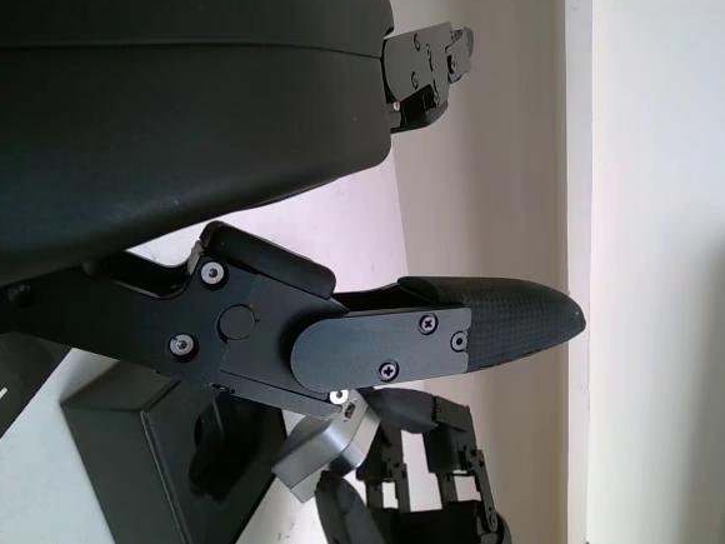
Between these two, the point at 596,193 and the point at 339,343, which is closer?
the point at 339,343

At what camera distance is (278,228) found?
318 mm

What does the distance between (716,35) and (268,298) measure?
24.71 inches

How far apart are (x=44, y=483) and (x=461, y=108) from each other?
0.570m

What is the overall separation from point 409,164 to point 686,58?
31.9 centimetres

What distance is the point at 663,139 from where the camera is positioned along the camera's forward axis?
0.557 m

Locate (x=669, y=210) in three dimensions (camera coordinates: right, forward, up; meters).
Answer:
(0.359, 0.579, 0.072)

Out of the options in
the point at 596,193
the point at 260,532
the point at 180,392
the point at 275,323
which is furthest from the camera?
the point at 596,193

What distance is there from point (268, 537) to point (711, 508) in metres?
0.676

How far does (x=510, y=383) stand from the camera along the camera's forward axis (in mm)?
708

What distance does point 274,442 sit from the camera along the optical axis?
23.0cm

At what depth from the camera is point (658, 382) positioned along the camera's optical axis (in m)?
0.649

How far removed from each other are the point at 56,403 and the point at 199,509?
0.208 ft

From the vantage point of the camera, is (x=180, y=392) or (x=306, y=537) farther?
(x=306, y=537)

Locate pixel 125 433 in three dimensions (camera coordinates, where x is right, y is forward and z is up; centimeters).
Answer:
(-7.6, 15.5, -5.2)

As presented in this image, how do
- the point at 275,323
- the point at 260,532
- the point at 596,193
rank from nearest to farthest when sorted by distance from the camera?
the point at 275,323 → the point at 260,532 → the point at 596,193

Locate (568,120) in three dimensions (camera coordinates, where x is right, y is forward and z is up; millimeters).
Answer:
(234, 560, 172)

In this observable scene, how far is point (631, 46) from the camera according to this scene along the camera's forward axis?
53.6 centimetres

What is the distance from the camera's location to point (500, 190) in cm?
62.3

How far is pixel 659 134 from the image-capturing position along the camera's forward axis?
55.6 cm

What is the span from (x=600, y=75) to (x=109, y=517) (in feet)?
1.992

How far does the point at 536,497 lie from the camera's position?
29.87 inches

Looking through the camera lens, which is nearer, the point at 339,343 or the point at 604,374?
the point at 339,343
